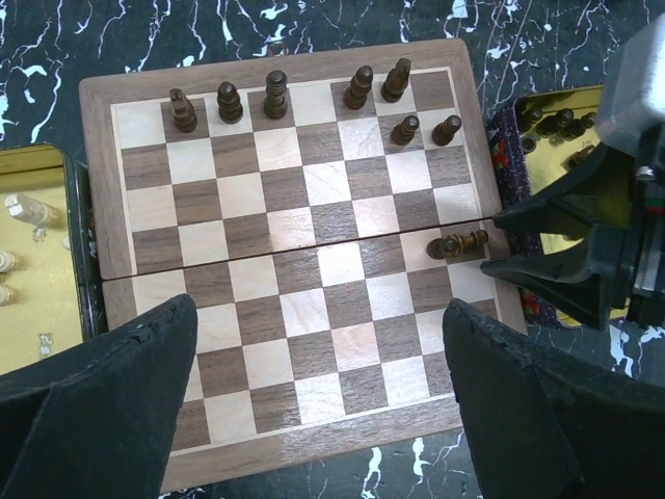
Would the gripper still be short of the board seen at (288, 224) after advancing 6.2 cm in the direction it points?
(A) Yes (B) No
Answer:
(A) Yes
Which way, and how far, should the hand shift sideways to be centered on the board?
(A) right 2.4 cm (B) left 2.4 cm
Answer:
(B) left 2.4 cm
